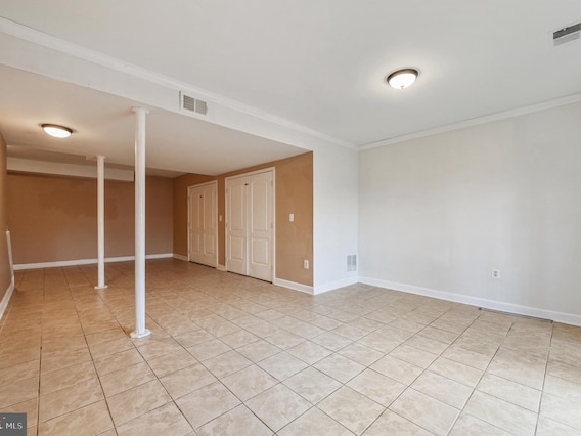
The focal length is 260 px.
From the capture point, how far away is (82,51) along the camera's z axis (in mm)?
2074

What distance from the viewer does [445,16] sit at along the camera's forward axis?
1841 mm

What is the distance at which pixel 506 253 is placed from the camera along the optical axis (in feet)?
11.4

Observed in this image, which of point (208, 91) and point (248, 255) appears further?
point (248, 255)

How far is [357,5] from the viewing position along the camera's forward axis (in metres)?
1.72

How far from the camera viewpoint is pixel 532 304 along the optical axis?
3.29m

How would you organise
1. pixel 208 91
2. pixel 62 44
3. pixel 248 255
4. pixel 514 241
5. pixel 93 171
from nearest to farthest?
1. pixel 62 44
2. pixel 208 91
3. pixel 514 241
4. pixel 248 255
5. pixel 93 171

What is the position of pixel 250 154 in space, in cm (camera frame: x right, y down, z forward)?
(-67, -105, 424)

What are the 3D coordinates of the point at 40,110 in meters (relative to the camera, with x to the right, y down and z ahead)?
(-2.55, -1.10, 2.56)

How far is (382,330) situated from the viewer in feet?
9.35

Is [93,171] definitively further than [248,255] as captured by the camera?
Yes

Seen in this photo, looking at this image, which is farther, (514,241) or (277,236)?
(277,236)

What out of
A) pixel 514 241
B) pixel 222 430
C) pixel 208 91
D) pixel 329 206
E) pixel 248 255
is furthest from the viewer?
pixel 248 255

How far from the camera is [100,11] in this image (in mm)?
1708

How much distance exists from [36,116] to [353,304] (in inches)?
174

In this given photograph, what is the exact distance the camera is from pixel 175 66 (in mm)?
2335

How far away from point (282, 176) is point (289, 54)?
8.25 feet

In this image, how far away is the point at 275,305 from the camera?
11.8 feet

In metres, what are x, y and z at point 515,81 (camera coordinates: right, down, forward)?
(2.29, -1.39, 2.72)

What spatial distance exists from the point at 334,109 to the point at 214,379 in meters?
3.15

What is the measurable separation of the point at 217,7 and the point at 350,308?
3426mm

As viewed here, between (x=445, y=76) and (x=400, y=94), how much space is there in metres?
0.46

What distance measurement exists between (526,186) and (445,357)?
248 centimetres
